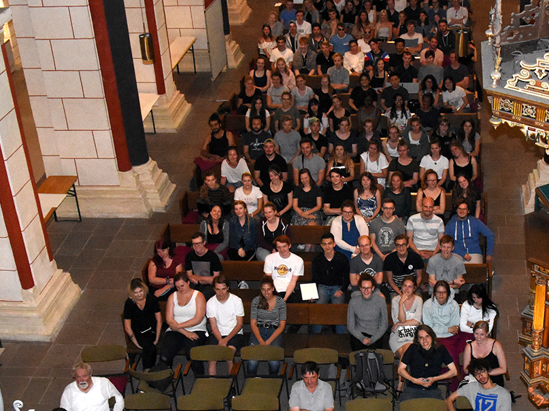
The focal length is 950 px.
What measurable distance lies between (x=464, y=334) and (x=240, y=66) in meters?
10.9

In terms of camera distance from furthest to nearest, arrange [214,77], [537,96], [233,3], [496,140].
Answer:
[233,3] → [214,77] → [496,140] → [537,96]

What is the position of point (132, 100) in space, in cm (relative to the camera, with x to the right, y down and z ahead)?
(-190, -142, 1315)

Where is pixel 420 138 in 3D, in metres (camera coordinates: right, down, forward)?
(1.91, -0.88, 12.30)

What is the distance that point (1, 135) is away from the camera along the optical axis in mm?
10105

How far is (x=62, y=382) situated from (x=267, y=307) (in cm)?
241

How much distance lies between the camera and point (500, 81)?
20.2ft

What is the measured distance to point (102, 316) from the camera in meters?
11.3

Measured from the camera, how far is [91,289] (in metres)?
11.8

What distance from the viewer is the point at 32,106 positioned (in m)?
13.3

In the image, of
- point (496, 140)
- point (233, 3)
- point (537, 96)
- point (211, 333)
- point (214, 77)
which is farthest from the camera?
point (233, 3)

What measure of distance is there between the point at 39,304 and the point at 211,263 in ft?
7.05

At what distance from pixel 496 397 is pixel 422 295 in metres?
1.79

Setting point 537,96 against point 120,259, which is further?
point 120,259

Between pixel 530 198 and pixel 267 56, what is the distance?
5.55m

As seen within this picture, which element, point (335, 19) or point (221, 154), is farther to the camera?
point (335, 19)

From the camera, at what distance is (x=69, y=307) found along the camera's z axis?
1141 cm

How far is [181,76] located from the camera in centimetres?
1849

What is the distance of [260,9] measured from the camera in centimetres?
2272

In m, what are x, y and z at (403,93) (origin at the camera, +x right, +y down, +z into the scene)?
(1.87, -1.63, 13.69)

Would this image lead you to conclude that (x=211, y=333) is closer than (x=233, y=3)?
Yes

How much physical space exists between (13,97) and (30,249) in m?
1.69

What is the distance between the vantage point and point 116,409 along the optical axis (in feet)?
28.0
